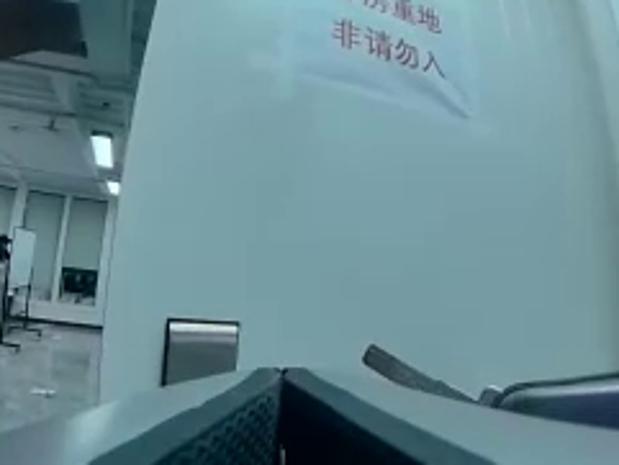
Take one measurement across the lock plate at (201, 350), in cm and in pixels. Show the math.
Real size: about 7.3 cm
Opposite edges: (161, 350), (238, 355)
Size in the image = sqrt((238 - 161)^2 + (355 - 350)^2) = 77 px
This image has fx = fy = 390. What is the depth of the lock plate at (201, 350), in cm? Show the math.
Depth = focal length * real size / size in the image = 390 * 7.3 / 77 = 37.0 cm
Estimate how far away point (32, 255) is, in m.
3.717
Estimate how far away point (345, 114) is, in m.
0.457
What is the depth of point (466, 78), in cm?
54.5
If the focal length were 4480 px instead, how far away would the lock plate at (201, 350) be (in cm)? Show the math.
Depth = focal length * real size / size in the image = 4480 * 7.3 / 77 = 424.7 cm
